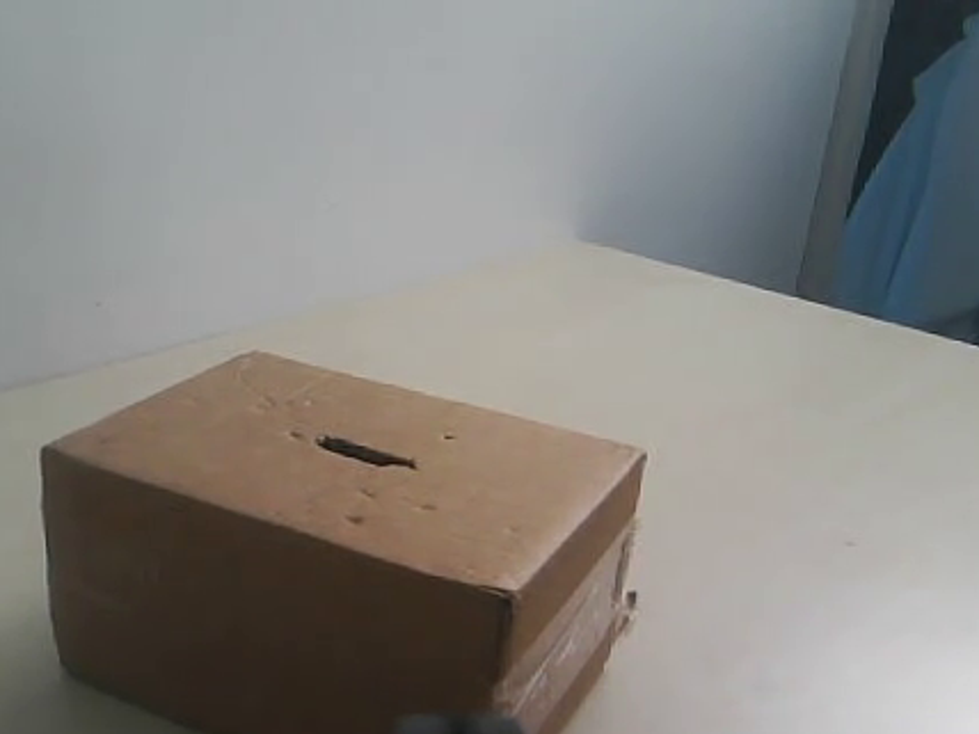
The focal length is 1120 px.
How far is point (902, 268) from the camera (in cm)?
189.6
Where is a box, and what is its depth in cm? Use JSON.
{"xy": [303, 559], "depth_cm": 37.4}
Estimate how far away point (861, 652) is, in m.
0.511
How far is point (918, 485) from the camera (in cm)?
66.6
